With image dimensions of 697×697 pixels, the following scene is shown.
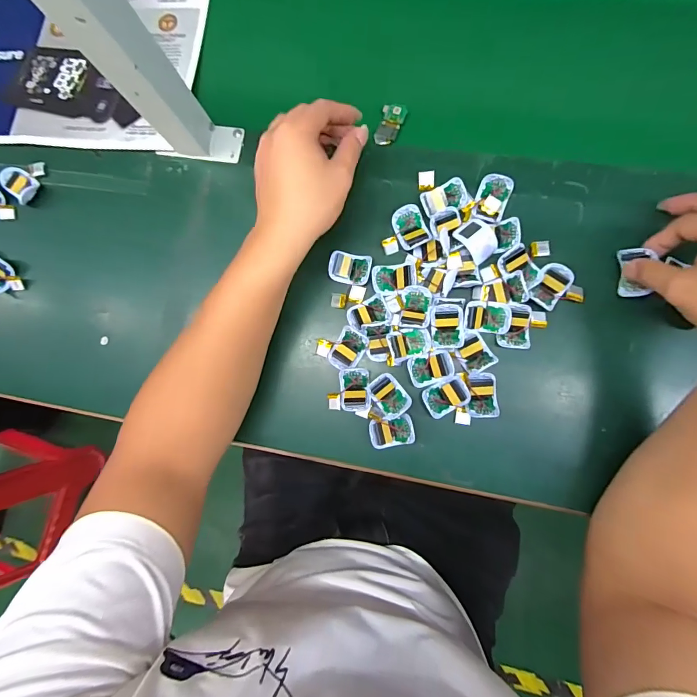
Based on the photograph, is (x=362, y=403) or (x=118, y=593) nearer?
(x=118, y=593)

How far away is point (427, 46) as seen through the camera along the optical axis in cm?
43.3

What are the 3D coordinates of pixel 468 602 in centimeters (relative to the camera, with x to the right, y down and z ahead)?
(15.3, 32.4, 50.0)

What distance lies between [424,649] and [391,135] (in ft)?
1.57

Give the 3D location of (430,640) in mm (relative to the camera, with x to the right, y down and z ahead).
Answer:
(67, 239, 322)

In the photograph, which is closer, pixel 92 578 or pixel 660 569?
pixel 92 578

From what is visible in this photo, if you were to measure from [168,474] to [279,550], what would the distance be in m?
0.25

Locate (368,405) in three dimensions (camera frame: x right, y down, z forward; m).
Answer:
(0.020, 0.056, 0.388)

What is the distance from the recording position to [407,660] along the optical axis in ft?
0.99

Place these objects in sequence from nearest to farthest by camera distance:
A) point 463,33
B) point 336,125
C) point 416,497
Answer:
point 336,125, point 463,33, point 416,497

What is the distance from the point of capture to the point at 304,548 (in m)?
0.47

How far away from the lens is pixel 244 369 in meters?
0.35

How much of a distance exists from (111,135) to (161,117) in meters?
0.13

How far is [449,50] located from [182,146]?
0.31 m

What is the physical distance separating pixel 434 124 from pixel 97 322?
2.757ft

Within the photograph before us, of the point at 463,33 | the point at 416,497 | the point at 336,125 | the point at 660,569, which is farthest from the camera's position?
the point at 416,497

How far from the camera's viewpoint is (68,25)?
0.27 meters

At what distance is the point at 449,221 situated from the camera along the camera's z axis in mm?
390

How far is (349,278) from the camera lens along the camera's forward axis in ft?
1.31

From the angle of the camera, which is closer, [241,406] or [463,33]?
[241,406]

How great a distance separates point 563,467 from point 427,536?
0.731 ft

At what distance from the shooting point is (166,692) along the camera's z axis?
0.21 m

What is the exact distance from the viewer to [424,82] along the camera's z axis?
44.9cm
